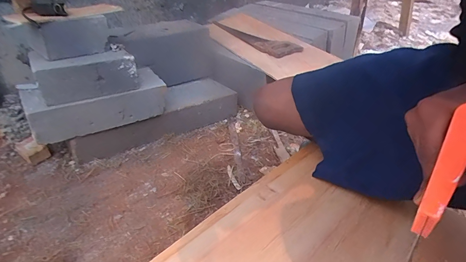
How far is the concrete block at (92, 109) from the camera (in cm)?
88.9
